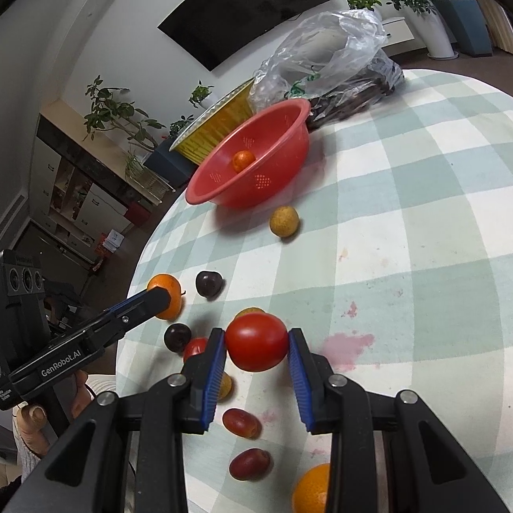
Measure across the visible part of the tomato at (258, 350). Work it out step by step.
Physical size: about 3.1 cm
Edge pixels: (253, 311), (261, 372)
Size in pixels = sqrt((261 - 253)^2 + (372 - 311)^2) = 62 px
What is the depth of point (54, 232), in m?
3.966
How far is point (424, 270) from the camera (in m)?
0.119
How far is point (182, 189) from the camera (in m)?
2.558
